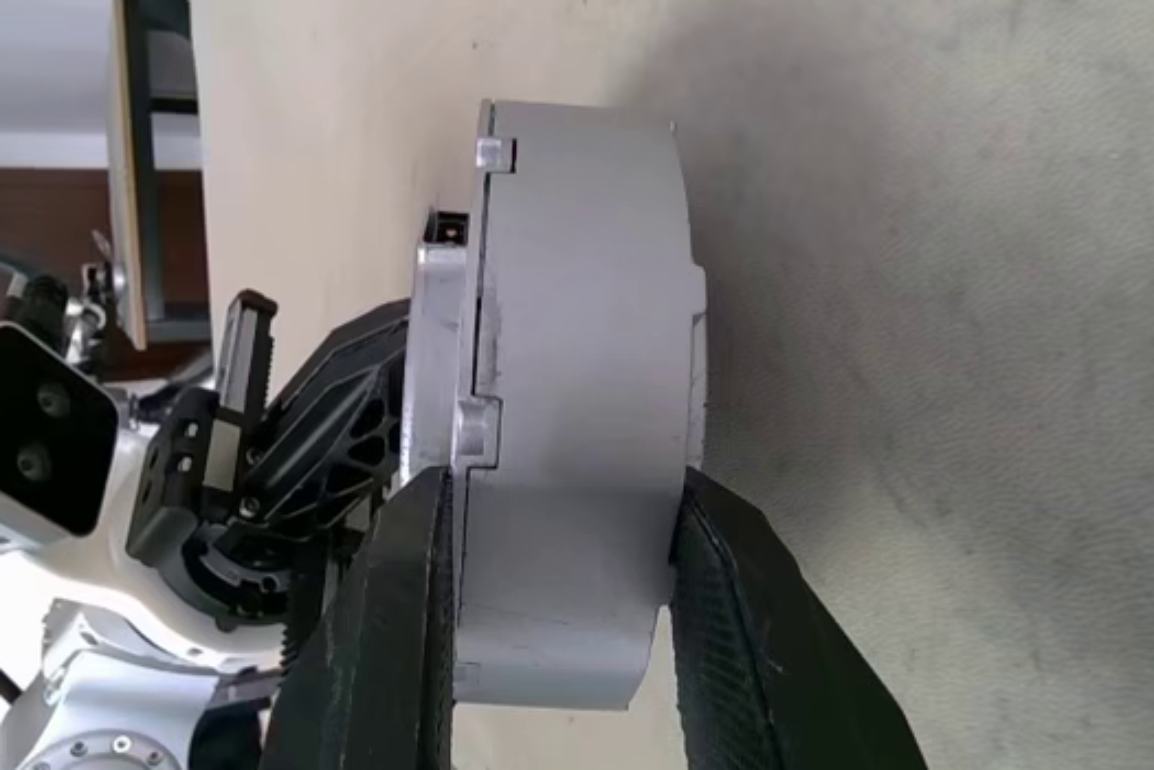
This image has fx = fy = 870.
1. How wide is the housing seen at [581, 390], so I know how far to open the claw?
Best guess: 2.6 cm.
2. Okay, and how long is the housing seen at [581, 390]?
My estimate is 7.2 cm.
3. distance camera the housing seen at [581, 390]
Its depth is about 9.0 cm.
